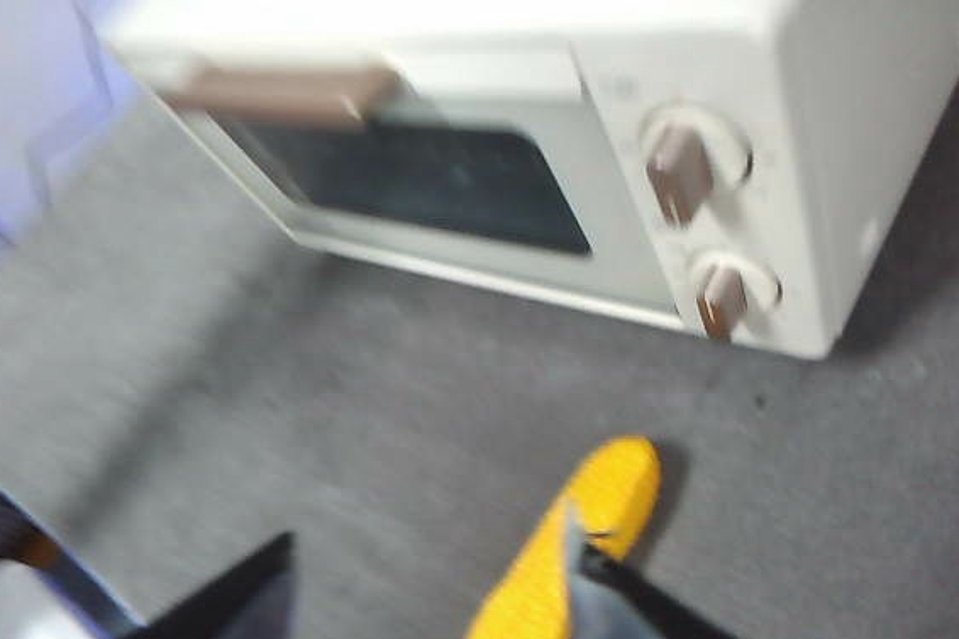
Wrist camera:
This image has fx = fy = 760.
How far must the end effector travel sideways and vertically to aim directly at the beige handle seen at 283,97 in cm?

Move 5.9cm to the left and 7.6cm up to align with the beige handle seen at 283,97.

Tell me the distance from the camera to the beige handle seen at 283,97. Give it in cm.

It's about 30.3cm away.

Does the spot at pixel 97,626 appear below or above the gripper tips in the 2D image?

In the 2D image, the spot at pixel 97,626 is below the gripper tips.

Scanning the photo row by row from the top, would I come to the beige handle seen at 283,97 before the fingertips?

Yes.

